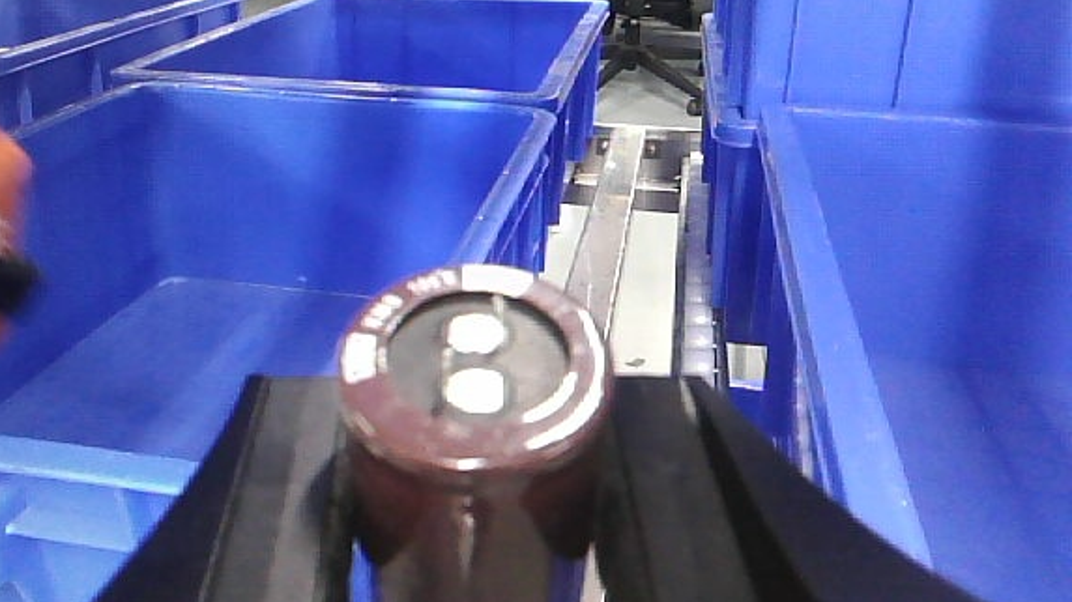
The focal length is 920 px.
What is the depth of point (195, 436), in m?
0.533
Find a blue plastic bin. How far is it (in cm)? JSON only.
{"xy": [214, 227], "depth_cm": 69.1}
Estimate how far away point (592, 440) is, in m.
0.084
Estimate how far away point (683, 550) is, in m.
0.079
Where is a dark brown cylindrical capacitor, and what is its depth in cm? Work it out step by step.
Location: (476, 372)
Endpoints: (352, 468), (599, 468)
Span in the image = 599 - 352 = 247 px
Real span ≈ 2.3 cm
Depth = focal length × real span / span in the image = 920 × 2.3 / 247 = 8.6 cm
